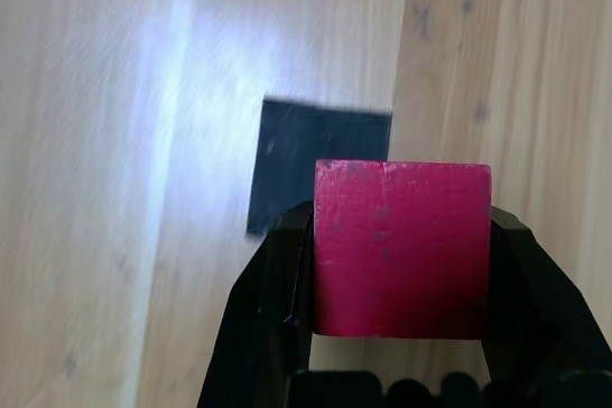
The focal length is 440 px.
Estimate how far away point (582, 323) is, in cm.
7.7
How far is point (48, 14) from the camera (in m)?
0.16
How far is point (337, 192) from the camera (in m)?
0.10
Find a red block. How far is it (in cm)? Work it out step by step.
Location: (402, 246)
Edge pixels: (313, 247), (488, 253)
Span in pixels = sqrt((488 - 313)^2 + (253 - 247)^2) = 175 px
True span: about 3.8 cm
Distance from the camera = focal length * true span / span in pixels = 440 * 3.8 / 175 = 9.6 cm
